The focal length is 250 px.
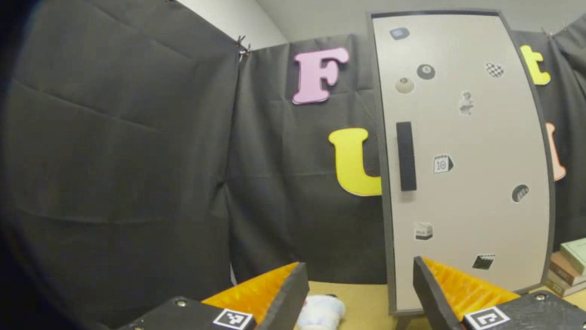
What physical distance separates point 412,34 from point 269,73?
0.929 m

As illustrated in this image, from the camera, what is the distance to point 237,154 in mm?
1216

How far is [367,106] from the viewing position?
1.035m

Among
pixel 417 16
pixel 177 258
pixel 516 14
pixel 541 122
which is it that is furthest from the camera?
pixel 516 14

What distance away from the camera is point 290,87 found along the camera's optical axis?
1.211m

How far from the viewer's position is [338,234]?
0.997 m

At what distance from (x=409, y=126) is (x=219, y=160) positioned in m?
0.972

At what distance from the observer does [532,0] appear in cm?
91.1

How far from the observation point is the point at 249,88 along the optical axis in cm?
130.0

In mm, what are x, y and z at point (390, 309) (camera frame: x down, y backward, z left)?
(396, -441, -193)

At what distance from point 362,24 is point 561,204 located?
2884 millimetres

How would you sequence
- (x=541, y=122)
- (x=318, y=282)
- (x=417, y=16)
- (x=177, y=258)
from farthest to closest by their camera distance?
(x=318, y=282) > (x=177, y=258) > (x=417, y=16) > (x=541, y=122)

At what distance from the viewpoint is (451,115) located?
16.87 inches

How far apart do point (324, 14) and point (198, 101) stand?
218.3 cm

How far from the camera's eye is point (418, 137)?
1.490 feet

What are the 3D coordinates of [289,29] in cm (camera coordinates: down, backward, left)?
(-195.9, -271.2, 15.2)

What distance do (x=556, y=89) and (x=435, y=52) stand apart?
896 millimetres

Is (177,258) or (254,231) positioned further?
(254,231)

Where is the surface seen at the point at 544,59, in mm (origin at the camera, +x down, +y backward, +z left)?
(-614, -614, -1264)

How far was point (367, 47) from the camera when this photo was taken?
1108 millimetres

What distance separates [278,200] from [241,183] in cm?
21.4

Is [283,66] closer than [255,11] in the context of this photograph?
Yes

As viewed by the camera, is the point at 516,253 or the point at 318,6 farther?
the point at 318,6
